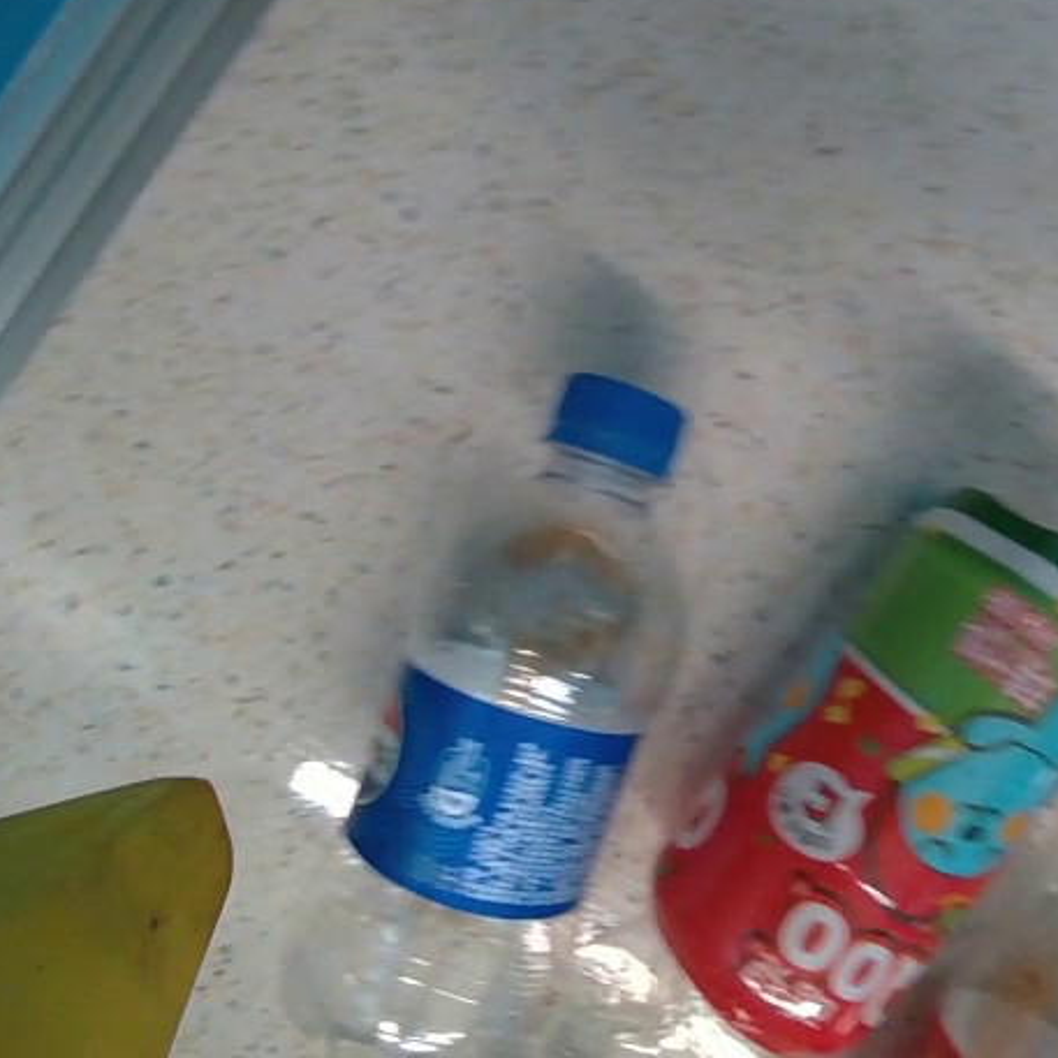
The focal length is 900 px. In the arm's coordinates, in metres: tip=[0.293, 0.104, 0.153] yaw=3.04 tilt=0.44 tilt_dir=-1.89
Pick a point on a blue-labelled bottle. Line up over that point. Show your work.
Blue-labelled bottle: at (524, 735)
Where the gripper would land: (626, 646)
Offset right in the image ≈ -0.021 m
Offset up in the image ≈ -0.015 m
Image right, in the arm's axes = (cos(yaw), sin(yaw)) = (cos(3.04), sin(3.04)) = (-0.995, 0.101)
Image up, in the arm's axes = (-sin(yaw), cos(yaw)) = (-0.101, -0.995)
Move = offset right * image right + offset up * image up = -0.021 * (-0.995, 0.101) + (-0.015) * (-0.101, -0.995) = (0.022, 0.013) m
Target = tip + move = (0.293, 0.104) + (0.022, 0.013) = (0.315, 0.117) m
Length of the move = sqrt(0.022^2 + 0.013^2) = 0.026 m
Lined up already (within 0.02 m)? 0.026 >= 0.02, so no
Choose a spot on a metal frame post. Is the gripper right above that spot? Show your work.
Metal frame post: at (56, 202)
Where the gripper would land: (626, 646)
Offset right in the image ≈ -0.139 m
Offset up in the image ≈ 0.104 m
Image right, in the arm's axes = (cos(yaw), sin(yaw)) = (cos(3.04), sin(3.04)) = (-0.995, 0.101)
Image up, in the arm's axes = (-sin(yaw), cos(yaw)) = (-0.101, -0.995)
Move = offset right * image right + offset up * image up = -0.139 * (-0.995, 0.101) + 0.104 * (-0.101, -0.995) = (0.128, -0.118) m
Target = tip + move = (0.293, 0.104) + (0.128, -0.118) = (0.421, -0.014) m
Length of the move = sqrt(0.128^2 + (-0.118)^2) = 0.174 m
Lined up (within 0.02 m)? 0.174 >= 0.02, so no
